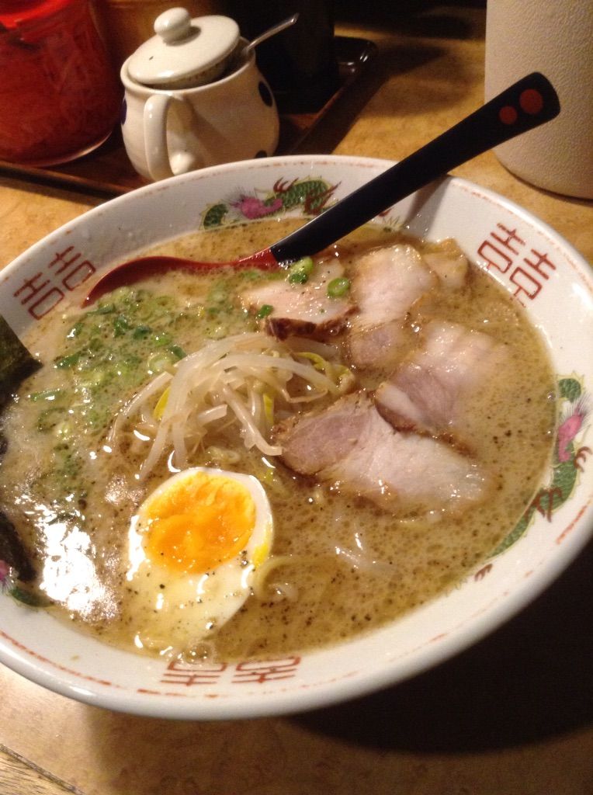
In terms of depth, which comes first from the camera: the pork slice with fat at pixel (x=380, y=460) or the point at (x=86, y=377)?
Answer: the pork slice with fat at pixel (x=380, y=460)
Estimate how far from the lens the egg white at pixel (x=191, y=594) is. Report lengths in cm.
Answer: around 29.4 centimetres
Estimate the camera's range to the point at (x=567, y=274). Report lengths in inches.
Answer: around 12.4 inches
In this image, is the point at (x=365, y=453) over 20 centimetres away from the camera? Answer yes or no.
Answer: yes
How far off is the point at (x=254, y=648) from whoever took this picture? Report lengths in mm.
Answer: around 278 millimetres
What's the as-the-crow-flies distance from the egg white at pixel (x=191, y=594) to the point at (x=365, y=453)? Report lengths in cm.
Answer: around 7.6 centimetres
